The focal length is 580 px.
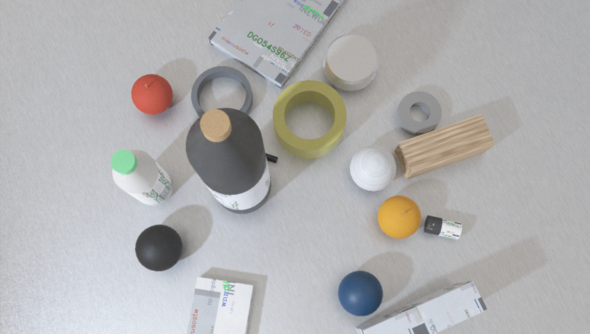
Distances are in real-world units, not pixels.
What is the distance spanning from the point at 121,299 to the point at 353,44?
52.0cm

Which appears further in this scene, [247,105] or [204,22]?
[204,22]

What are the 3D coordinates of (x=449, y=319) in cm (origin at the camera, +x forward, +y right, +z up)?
(74.3, 19.9, -19.5)

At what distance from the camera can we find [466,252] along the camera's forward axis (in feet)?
2.820

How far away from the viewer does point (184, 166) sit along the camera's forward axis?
0.891 metres

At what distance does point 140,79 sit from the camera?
869mm

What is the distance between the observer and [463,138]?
849 millimetres

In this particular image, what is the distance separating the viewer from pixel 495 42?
0.938 meters

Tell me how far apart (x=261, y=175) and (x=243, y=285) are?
0.647 ft

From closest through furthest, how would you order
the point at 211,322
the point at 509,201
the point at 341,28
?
the point at 211,322 → the point at 509,201 → the point at 341,28

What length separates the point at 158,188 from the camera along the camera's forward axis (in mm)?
807

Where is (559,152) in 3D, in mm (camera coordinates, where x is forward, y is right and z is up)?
(896, 410, 23)

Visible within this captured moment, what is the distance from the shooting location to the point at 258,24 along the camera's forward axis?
92.2 centimetres

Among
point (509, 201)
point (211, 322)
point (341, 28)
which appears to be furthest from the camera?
point (341, 28)

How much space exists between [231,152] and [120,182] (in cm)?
21.6

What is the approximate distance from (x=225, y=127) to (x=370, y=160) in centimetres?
30.3

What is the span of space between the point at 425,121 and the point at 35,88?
0.617m

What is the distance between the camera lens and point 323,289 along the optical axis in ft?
2.781

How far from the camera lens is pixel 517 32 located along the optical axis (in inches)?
37.10

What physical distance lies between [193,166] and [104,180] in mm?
297

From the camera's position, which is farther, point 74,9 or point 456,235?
point 74,9

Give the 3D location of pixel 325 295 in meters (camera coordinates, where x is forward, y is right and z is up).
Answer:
(0.846, 0.044, -0.188)

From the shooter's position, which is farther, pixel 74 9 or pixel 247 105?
pixel 74 9
